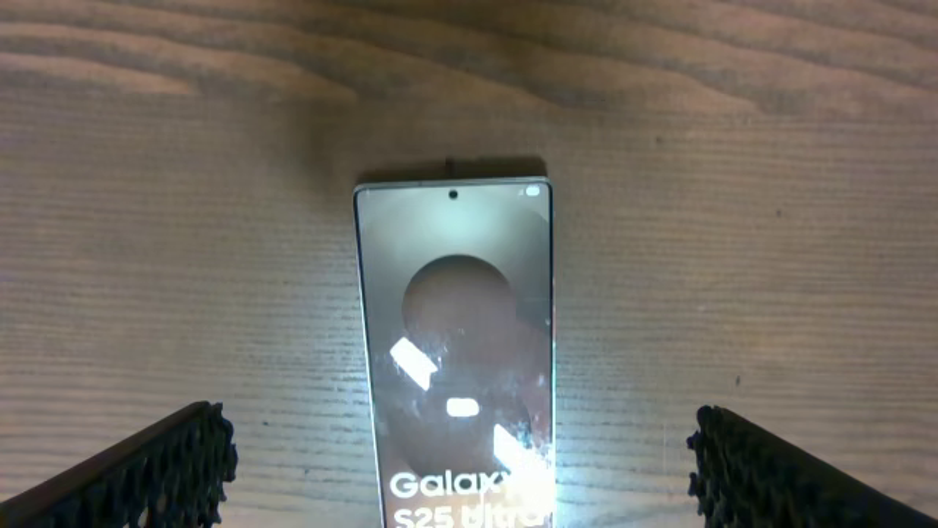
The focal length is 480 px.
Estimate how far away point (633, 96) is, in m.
0.19
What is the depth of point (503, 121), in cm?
18.9
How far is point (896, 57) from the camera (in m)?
0.19
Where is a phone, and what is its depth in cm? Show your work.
Position in the image: (455, 235)
Endpoints: (368, 355), (553, 351)
Apparent span = √((553 − 368)² + (355 − 351)²) = 185 px
Real span ≈ 7.6 cm
Distance from the camera = focal length × real span ÷ apparent span = 480 × 7.6 ÷ 185 = 19.7 cm
